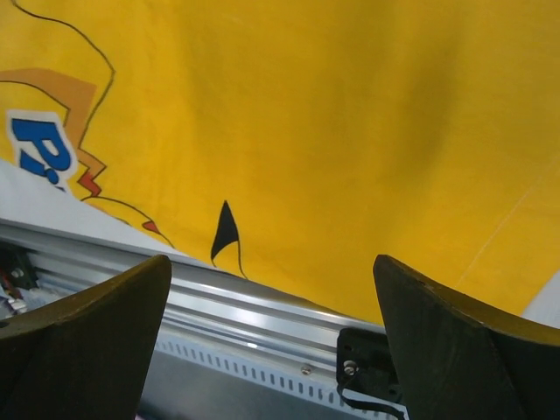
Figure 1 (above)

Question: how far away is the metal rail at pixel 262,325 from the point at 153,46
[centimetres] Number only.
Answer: 25.5

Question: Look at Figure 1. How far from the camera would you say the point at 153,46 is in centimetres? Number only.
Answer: 23.2

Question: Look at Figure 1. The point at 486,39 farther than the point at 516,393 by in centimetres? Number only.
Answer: 10.2

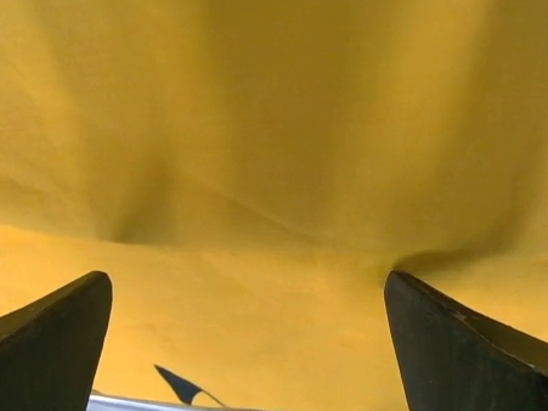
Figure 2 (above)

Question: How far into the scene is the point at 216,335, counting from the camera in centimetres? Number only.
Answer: 20.8

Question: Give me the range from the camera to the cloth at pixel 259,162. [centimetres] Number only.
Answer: 12.1

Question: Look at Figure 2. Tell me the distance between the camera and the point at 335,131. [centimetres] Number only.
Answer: 11.0

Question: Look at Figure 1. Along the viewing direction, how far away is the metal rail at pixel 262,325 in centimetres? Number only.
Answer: 33.3

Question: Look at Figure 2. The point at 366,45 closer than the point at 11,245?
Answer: Yes

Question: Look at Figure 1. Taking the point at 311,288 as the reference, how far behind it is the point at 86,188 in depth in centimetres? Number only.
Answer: 4.7

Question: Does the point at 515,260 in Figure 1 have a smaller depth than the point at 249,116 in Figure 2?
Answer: No

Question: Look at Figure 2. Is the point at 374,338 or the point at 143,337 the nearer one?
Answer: point at 374,338

